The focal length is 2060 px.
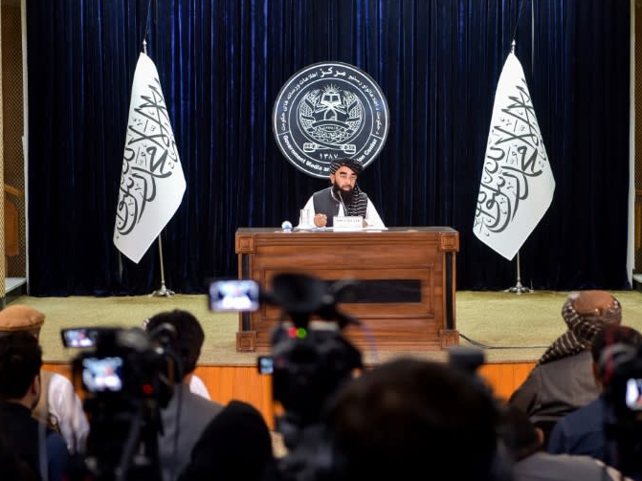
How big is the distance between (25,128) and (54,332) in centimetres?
447

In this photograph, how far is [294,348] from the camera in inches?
118

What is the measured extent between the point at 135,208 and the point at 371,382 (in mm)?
13456

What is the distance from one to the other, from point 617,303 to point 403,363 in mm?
5449

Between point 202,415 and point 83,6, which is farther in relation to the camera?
point 83,6

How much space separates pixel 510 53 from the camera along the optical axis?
54.2ft

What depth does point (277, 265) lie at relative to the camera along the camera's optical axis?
452 inches

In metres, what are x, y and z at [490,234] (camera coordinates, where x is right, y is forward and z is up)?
(1.29, 15.66, 0.04)

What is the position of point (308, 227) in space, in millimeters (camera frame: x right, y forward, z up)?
(-76, 12587, 82)

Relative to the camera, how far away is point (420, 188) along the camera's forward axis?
56.8ft

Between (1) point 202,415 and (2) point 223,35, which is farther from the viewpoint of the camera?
(2) point 223,35

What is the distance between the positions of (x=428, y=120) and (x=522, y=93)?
155 cm

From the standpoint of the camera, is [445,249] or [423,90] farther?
[423,90]

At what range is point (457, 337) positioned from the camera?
11.6 meters

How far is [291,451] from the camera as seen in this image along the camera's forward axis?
293cm

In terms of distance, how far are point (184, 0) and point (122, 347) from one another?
13.5m

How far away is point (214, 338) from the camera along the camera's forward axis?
12.3 meters

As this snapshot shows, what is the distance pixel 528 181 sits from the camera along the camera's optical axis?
15685 millimetres

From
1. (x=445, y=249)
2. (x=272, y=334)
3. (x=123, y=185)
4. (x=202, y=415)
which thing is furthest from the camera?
(x=123, y=185)

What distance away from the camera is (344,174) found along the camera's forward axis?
43.3ft

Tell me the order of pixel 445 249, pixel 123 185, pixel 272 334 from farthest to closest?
1. pixel 123 185
2. pixel 445 249
3. pixel 272 334

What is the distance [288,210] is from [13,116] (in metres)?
2.57

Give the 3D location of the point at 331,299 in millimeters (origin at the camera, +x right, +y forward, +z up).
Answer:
(16, 3080, -89)
